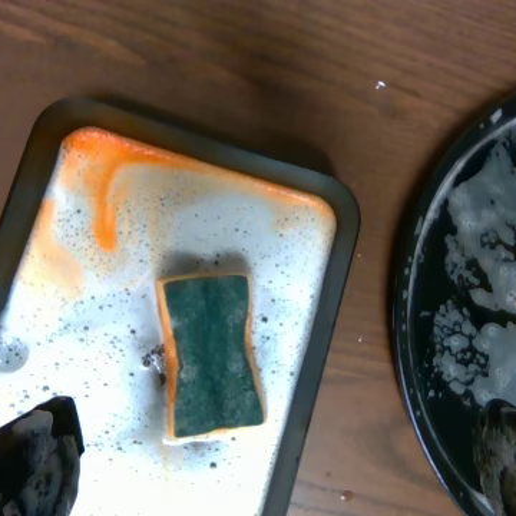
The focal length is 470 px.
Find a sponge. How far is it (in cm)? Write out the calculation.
Position in the image: (204, 300)
Opposite edges: (204, 276), (216, 437)
Size in pixels = √((216 − 204)² + (437 − 276)²) = 161 px
Actual size ≈ 9.0 cm
Depth = focal length × actual size ÷ size in pixels = 470 × 9.0 ÷ 161 = 26.3 cm
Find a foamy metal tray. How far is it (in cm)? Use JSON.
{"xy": [209, 208], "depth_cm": 29.2}
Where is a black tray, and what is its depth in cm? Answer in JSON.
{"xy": [76, 113], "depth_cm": 26.8}
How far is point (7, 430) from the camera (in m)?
0.076
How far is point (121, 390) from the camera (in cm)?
27.1
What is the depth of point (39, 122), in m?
0.263
